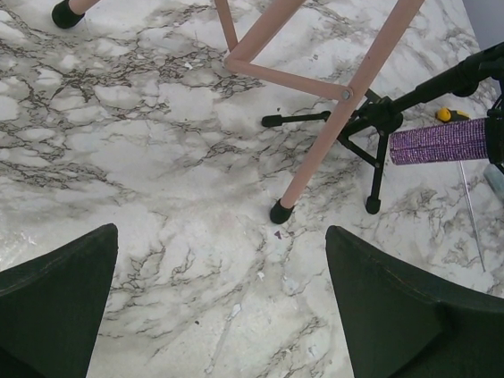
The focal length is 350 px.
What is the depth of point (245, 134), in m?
0.373
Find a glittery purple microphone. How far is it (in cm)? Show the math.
Pixel: (459, 140)
Edge pixels: (390, 146), (485, 138)
Size in pixels = √((485 − 390)² + (146 − 138)²) = 95 px
True size ≈ 8.5 cm
Depth = focal length × true size / size in pixels = 350 × 8.5 / 95 = 31.3 cm
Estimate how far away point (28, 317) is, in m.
0.085
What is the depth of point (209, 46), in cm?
37.7
